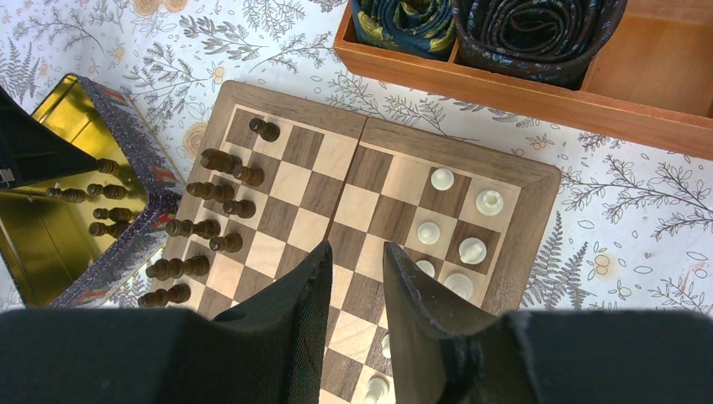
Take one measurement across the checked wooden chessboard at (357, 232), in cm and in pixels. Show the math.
Real span ≈ 17.5 cm
Edges: (326, 345), (388, 122)
Span in the image = sqrt((388 - 326)^2 + (345 - 122)^2) = 231 px
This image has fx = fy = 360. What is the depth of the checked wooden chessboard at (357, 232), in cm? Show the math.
Distance from the camera = focal length * real span / span in the image = 360 * 17.5 / 231 = 27.3 cm
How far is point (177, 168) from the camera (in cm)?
36.0
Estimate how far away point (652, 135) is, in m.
0.230
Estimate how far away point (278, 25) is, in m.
0.342
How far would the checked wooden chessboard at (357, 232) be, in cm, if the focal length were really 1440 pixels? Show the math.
Distance from the camera = focal length * real span / span in the image = 1440 * 17.5 / 231 = 109.1 cm
